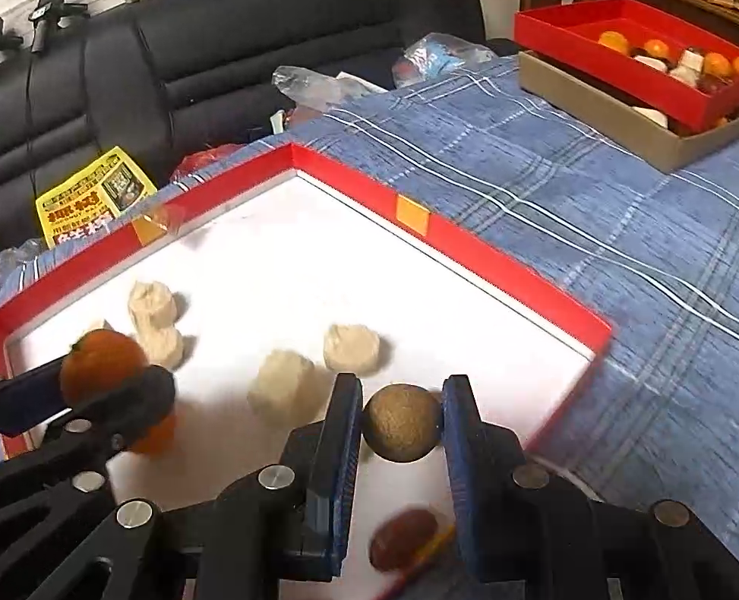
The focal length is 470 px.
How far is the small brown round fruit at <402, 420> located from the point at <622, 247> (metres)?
0.230 m

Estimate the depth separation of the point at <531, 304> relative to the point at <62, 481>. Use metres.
0.148 m

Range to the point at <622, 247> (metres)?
0.269 m

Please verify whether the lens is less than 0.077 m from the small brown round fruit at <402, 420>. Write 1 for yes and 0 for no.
0

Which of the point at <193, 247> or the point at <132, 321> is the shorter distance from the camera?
The point at <132, 321>

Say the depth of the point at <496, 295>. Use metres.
0.249 m

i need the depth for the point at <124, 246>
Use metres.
0.283 m

